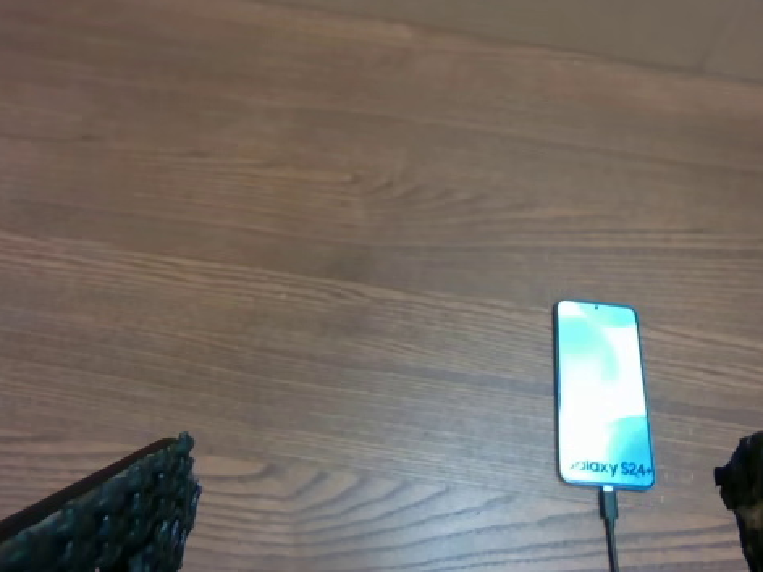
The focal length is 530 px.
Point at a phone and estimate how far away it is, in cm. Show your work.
Pixel: (602, 393)
Edges: (600, 304), (607, 485)
Apparent size = √((607 - 600)² + (485 - 304)²) = 181 px
Real size ≈ 15.4 cm
Depth = focal length × real size / apparent size = 530 × 15.4 / 181 = 45.1 cm
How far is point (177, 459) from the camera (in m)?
0.094
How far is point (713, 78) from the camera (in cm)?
66.5
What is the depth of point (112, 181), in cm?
49.3
